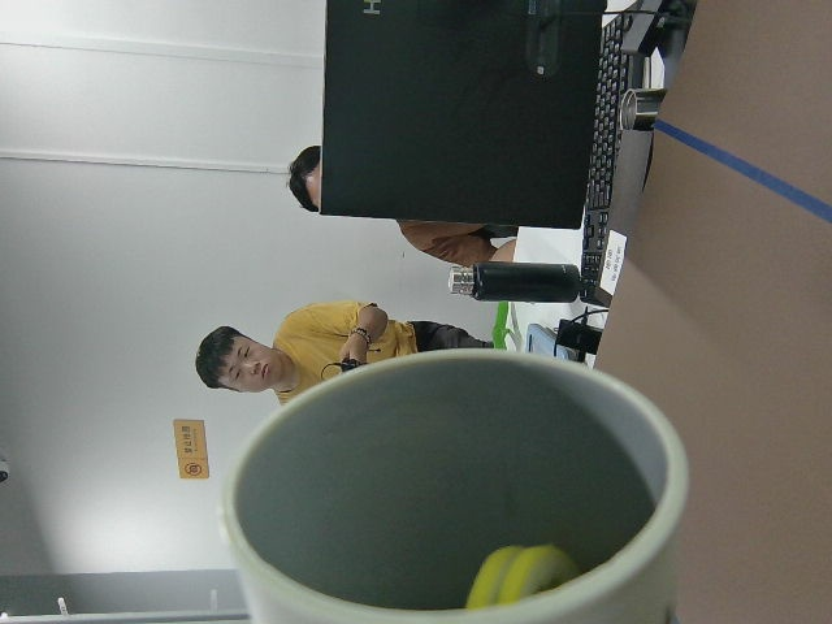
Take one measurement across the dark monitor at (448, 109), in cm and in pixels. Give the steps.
Real span ~ 31.3 cm
Edge pixels: (323, 106), (592, 114)
Apparent span = sqrt((592 - 323)**2 + (114 - 106)**2) = 269 px
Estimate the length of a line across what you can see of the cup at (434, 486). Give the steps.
Real span ~ 9.3 cm
Edge pixels: (224, 486), (685, 486)
Apparent span = 685 - 224 = 461 px
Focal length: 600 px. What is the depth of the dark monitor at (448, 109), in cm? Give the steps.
Depth = focal length * real span / apparent span = 600 * 31.3 / 269 = 69.8 cm
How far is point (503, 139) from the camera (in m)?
0.691
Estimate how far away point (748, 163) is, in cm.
48.3
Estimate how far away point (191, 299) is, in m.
2.704
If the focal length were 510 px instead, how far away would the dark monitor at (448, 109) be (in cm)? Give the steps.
Depth = focal length * real span / apparent span = 510 * 31.3 / 269 = 59.3 cm
